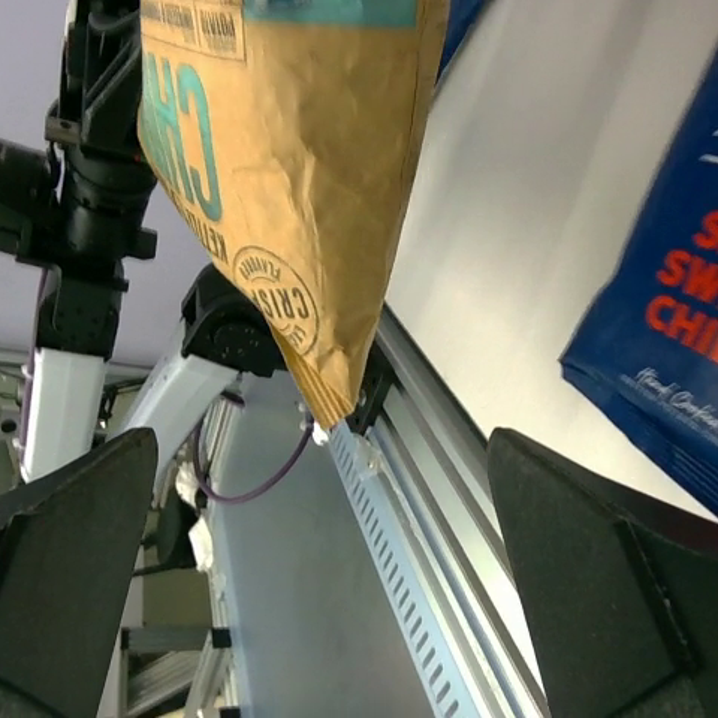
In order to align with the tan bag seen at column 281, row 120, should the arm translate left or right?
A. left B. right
A. left
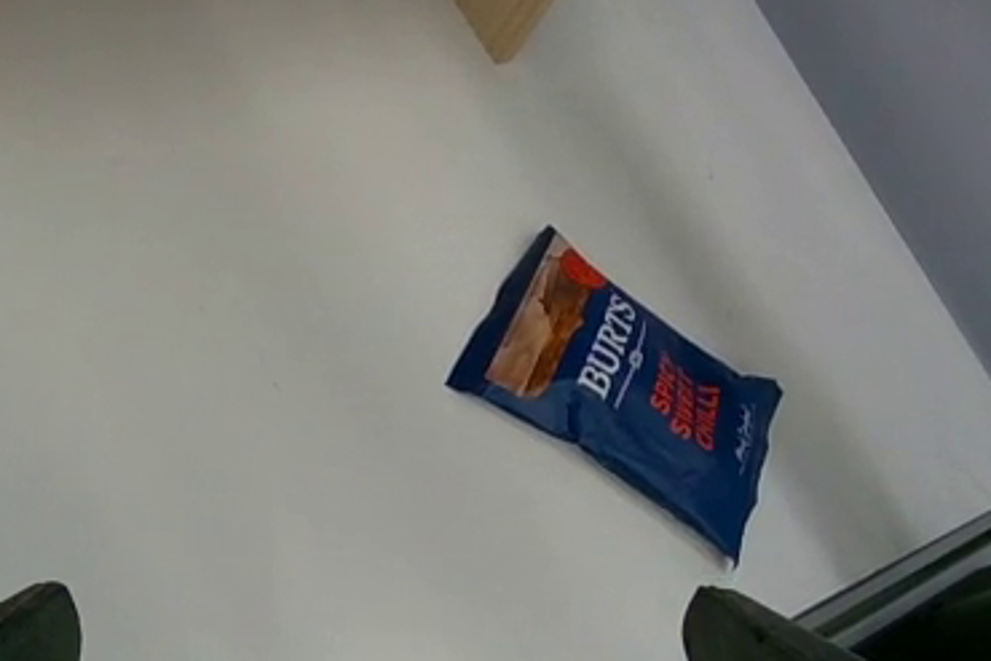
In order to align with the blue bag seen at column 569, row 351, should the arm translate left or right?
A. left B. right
B. right
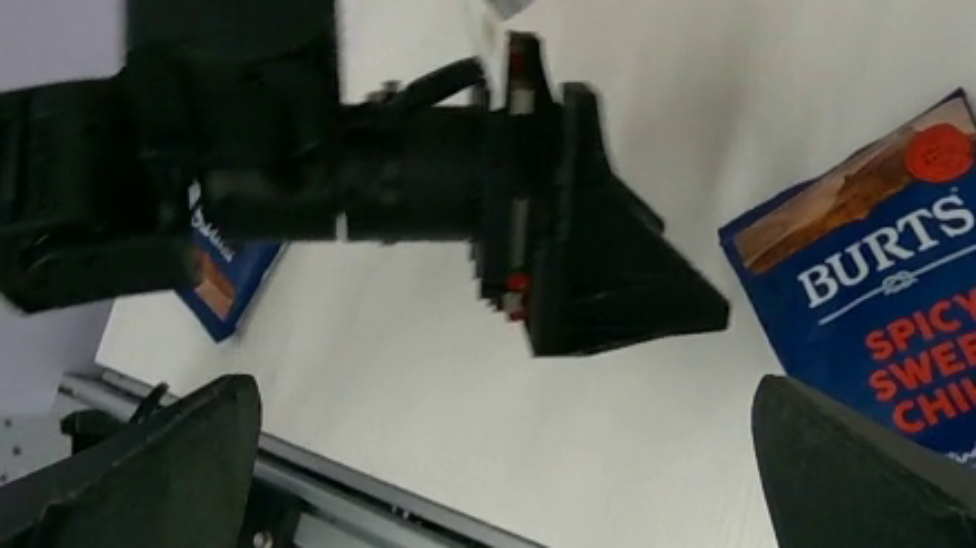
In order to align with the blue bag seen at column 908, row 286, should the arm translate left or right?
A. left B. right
B. right
